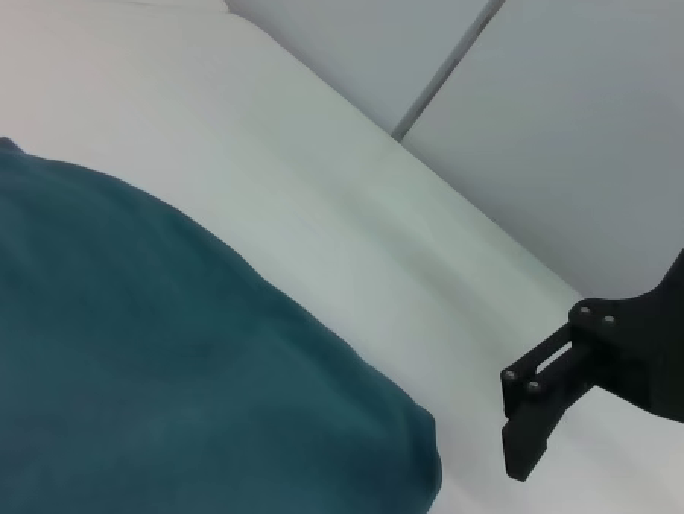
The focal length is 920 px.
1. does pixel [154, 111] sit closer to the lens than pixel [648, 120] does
yes
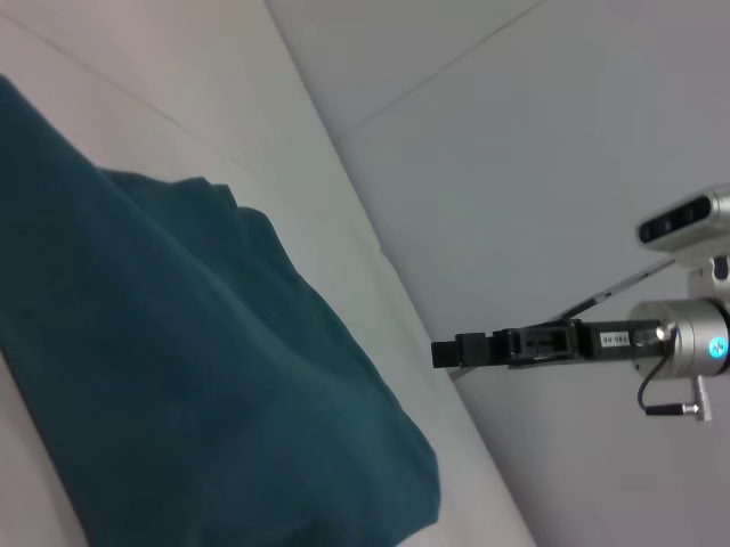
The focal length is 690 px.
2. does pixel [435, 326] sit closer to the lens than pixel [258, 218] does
no
